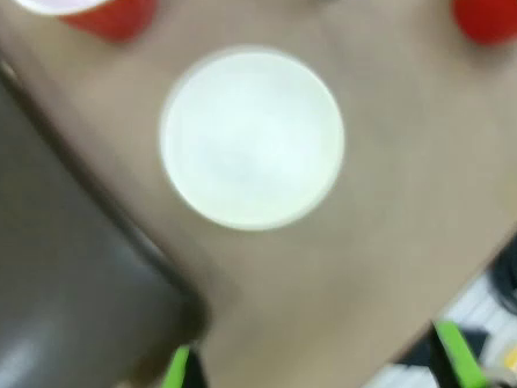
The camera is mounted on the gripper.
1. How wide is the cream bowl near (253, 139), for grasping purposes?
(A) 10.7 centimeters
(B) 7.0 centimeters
A
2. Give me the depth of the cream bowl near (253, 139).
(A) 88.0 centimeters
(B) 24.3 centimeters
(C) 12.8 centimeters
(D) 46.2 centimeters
B
